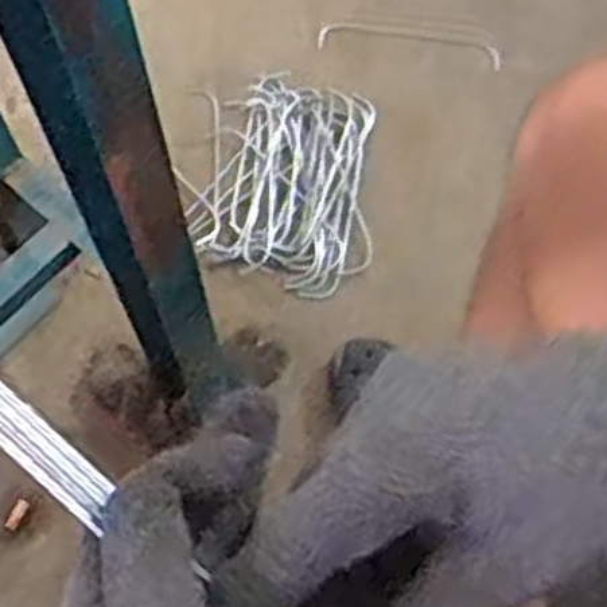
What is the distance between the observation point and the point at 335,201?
1.116 meters

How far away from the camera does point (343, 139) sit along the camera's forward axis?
1.143 metres

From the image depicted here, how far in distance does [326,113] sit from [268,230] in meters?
0.156

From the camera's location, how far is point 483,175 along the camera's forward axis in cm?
126.5

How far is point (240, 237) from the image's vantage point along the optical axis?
1.076 metres

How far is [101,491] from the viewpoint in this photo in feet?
1.087

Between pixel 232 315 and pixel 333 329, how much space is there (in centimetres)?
10.2

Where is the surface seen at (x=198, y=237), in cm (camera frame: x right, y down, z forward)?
(-10.5, -6.7, 106.8)

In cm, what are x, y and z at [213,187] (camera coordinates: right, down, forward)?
(-9.3, -11.9, 108.7)

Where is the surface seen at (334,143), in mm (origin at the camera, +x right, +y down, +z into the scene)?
(33, -173, 1137)

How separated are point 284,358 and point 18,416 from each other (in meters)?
0.755

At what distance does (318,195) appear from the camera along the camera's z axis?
1108mm

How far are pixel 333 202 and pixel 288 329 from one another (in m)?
0.142

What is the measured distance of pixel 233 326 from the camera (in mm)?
1074

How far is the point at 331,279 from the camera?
1.084m

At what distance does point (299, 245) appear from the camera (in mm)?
1090
